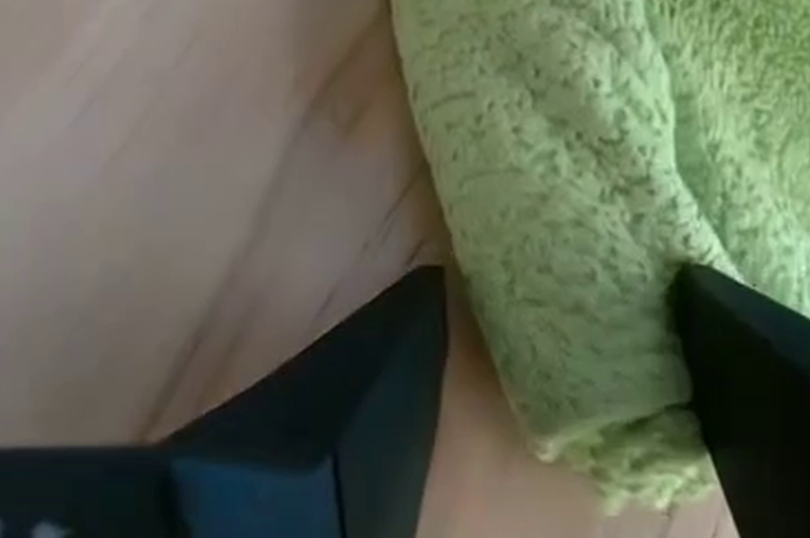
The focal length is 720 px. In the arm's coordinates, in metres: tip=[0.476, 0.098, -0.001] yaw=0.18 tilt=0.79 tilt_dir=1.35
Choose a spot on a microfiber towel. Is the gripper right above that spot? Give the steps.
Microfiber towel: at (731, 47)
Spot straight below the gripper: (563, 296)
Error right in the image ≈ 0.037 m
Error up in the image ≈ 0.050 m
Image right, in the arm's axes = (cos(yaw), sin(yaw)) = (cos(0.18), sin(0.18)) = (0.984, 0.179)
Image up, in the arm's axes = (-sin(yaw), cos(yaw)) = (-0.179, 0.984)
Move = error right * image right + error up * image up = 0.037 * (0.984, 0.179) + 0.050 * (-0.179, 0.984) = (0.027, 0.056) m
New position = tip + move = (0.476, 0.098) + (0.027, 0.056) = (0.503, 0.154) m
Length of the move = sqrt(0.027^2 + 0.056^2) = 0.062 m
Lined up (within 0.02 m)? 0.062 >= 0.02, so no
